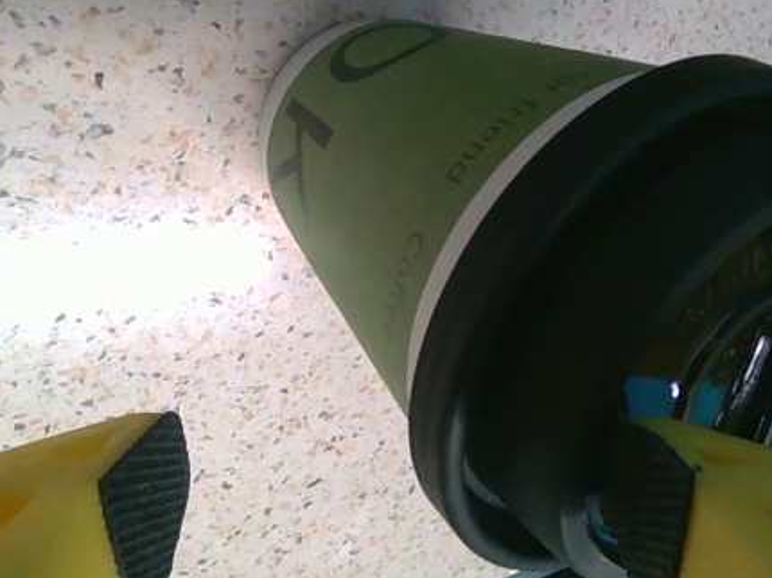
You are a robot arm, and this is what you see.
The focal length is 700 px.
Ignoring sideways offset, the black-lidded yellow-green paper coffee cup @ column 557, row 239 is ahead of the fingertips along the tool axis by 0.008 m.
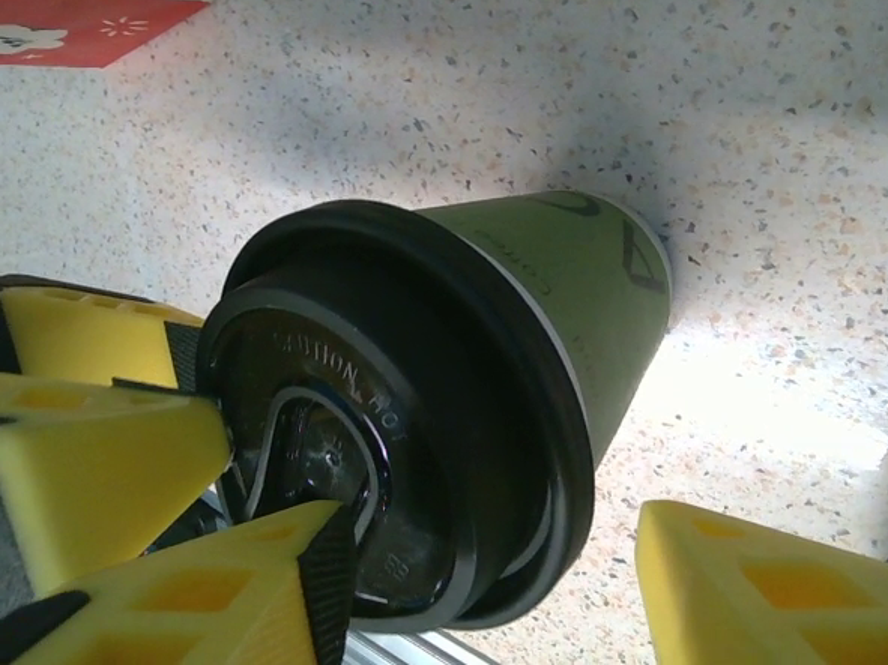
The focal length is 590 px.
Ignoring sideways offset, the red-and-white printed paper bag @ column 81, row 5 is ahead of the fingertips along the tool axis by 0.182 m.
